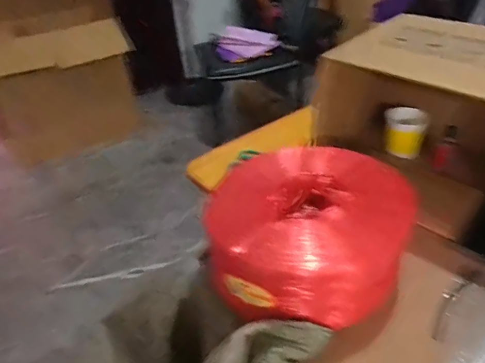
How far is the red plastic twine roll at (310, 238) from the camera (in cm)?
57.4
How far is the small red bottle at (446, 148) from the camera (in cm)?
77.3
